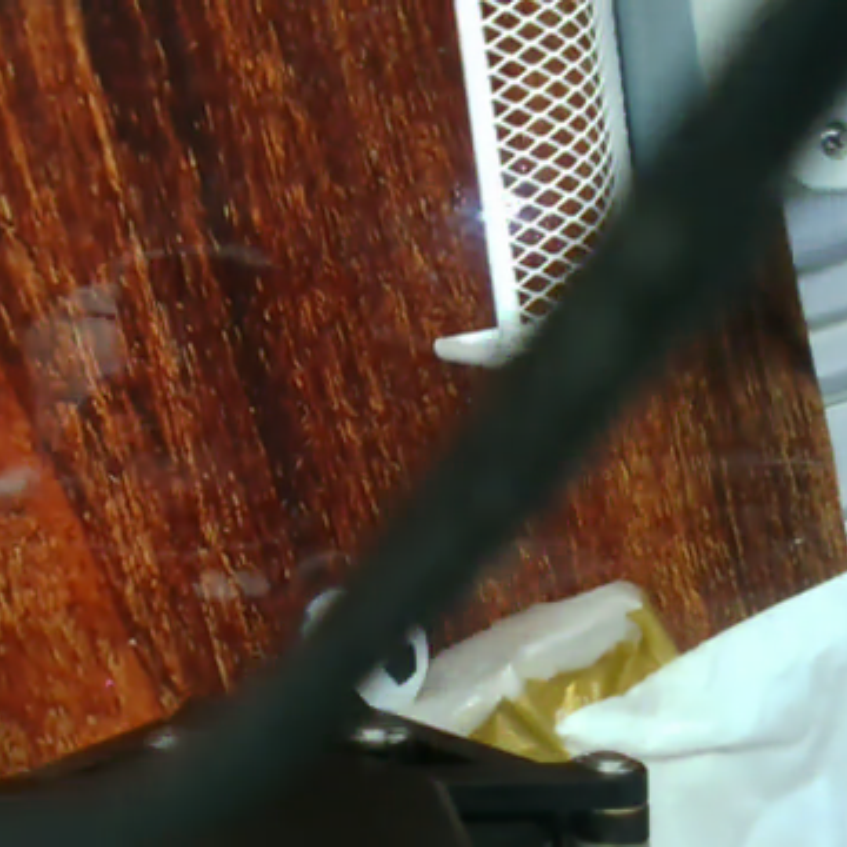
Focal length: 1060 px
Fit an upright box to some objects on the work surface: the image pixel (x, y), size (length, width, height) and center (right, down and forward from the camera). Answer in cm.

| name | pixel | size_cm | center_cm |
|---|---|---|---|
| yellow plastic packet | [525, 723] | [5.9, 1.9, 4.5] | [3.5, 6.5, 29.1] |

